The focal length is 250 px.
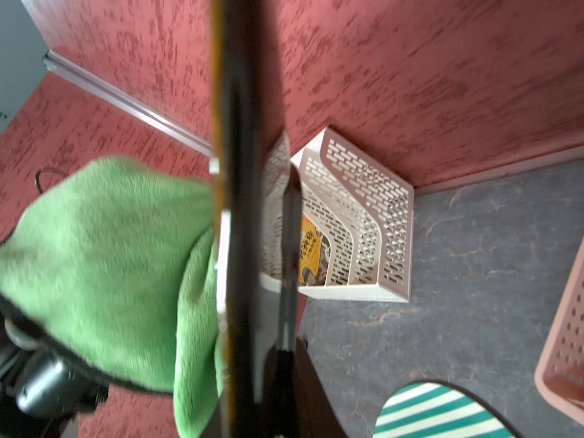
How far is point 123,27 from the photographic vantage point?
1.462 feet

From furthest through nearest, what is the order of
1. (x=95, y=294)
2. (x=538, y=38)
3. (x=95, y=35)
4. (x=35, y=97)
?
(x=35, y=97)
(x=95, y=35)
(x=538, y=38)
(x=95, y=294)

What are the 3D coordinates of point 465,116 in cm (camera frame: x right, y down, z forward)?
(28.1, -15.6, 42.8)

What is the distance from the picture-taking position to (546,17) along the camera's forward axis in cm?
28.9

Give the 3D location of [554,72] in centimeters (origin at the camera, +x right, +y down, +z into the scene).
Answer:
(32.6, -17.1, 33.8)

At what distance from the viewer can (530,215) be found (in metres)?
0.42

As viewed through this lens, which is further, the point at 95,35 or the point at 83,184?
the point at 95,35

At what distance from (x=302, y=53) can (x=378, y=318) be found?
519mm

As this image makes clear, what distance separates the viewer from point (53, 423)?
199mm

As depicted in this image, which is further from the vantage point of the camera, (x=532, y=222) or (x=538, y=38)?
(x=532, y=222)

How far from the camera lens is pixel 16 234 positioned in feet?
0.50

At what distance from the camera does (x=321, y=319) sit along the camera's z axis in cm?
73.0

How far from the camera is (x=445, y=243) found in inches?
20.20

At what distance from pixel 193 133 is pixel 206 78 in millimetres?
270

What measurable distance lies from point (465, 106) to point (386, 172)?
19.7 centimetres

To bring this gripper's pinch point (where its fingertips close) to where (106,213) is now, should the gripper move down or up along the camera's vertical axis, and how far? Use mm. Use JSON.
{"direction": "up", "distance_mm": 52}

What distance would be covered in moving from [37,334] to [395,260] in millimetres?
547

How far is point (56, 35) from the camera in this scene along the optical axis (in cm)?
52.1

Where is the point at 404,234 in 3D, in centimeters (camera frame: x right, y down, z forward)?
(24.7, 3.1, 57.5)

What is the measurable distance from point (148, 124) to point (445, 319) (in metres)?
0.87

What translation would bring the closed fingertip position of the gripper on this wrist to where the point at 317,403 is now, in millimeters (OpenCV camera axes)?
(15, -4, -30)

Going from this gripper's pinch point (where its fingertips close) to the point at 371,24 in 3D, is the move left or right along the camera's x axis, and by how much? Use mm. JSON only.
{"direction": "right", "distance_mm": 114}

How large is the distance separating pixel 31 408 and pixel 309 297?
70.1cm

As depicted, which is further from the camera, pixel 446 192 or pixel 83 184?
pixel 446 192

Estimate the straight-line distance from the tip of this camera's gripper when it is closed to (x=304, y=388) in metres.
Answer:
0.03

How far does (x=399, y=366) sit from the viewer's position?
492 mm

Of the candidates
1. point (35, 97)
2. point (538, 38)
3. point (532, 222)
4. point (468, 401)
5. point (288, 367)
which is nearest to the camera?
point (288, 367)
